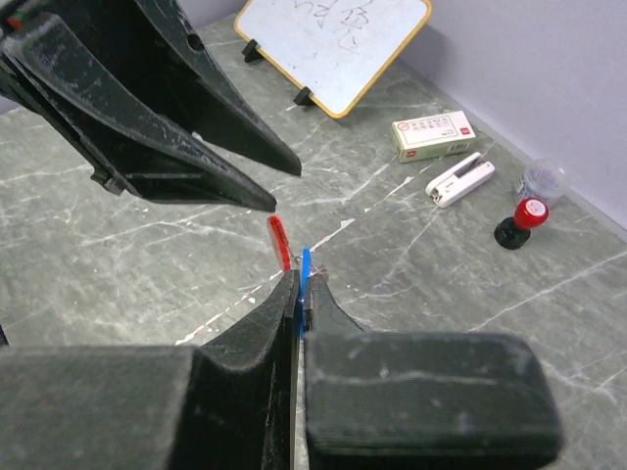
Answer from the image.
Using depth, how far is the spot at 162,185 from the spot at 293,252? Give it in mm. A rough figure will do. approximately 310mm
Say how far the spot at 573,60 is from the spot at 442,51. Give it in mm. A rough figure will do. approximately 209mm
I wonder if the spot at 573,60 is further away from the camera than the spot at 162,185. yes
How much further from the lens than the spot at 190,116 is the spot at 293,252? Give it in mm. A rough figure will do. approximately 290mm
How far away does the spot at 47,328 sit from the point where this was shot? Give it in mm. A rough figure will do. approximately 456mm
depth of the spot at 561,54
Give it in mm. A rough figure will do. approximately 493mm
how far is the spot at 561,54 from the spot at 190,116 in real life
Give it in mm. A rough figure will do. approximately 500mm
